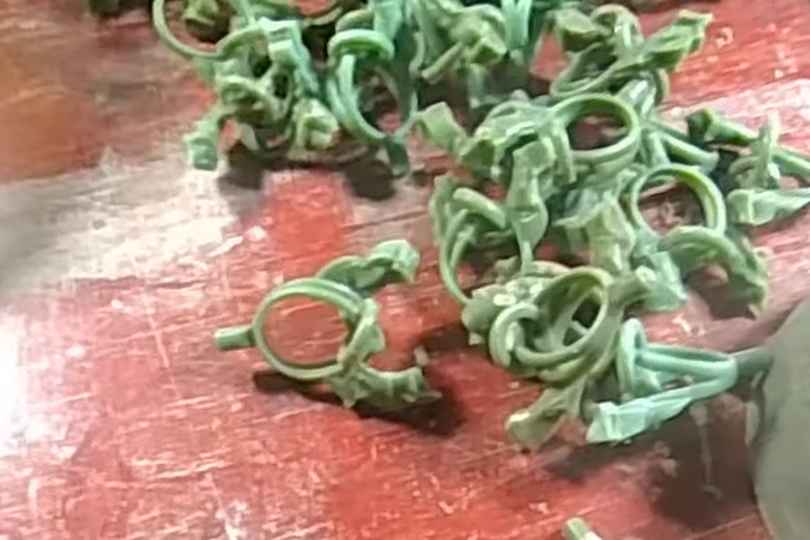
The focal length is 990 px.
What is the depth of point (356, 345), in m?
0.211
